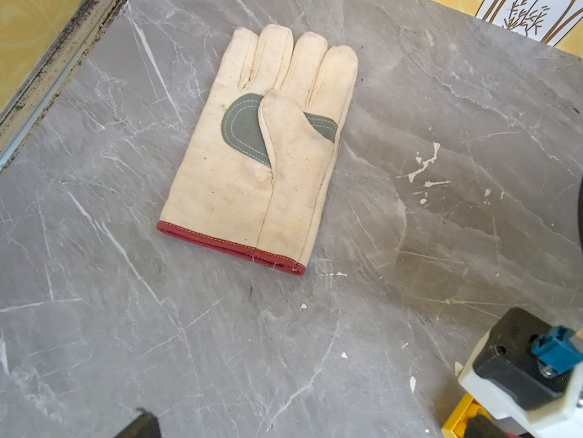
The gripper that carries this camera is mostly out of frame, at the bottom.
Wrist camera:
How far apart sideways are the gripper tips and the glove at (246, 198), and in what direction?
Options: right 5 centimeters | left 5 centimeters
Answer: left 5 centimeters
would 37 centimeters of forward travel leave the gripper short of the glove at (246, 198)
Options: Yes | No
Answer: No
